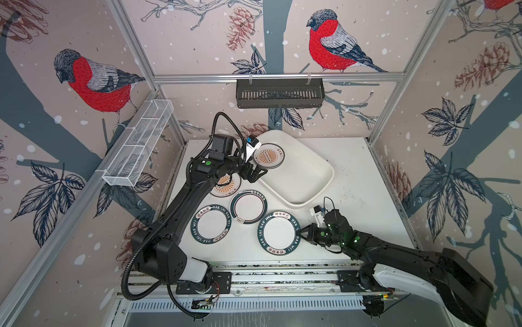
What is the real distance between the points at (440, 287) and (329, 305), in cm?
40.6
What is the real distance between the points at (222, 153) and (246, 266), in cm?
50.9
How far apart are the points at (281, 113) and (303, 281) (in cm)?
82.9
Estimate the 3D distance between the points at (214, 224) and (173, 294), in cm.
28.3
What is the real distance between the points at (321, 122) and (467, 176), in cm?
68.7
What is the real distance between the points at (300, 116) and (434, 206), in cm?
74.4
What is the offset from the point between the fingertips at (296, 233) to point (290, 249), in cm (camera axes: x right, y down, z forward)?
-3.1, 4.9, -4.2
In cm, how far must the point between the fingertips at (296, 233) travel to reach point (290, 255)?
9.1
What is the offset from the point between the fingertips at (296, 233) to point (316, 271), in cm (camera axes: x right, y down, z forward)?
7.3, 13.7, -3.5
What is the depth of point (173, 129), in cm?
117.3
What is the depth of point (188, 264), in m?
0.542
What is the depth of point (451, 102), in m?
0.701
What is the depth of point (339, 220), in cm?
64.7
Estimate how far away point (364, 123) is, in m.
1.187
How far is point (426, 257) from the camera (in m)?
0.476
